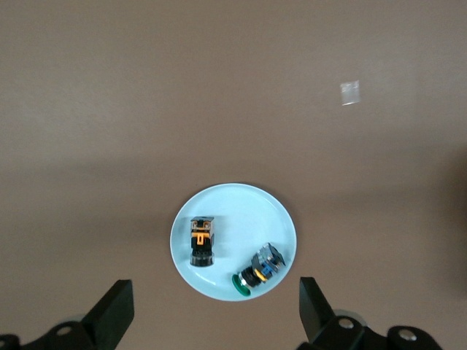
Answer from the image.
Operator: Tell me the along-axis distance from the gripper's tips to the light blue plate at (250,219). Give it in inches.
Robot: 10.2 in
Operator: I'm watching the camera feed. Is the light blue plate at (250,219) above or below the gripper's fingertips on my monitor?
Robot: above
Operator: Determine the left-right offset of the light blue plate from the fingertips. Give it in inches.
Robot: right 1.3 in
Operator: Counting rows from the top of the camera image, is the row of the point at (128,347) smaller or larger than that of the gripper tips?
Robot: larger
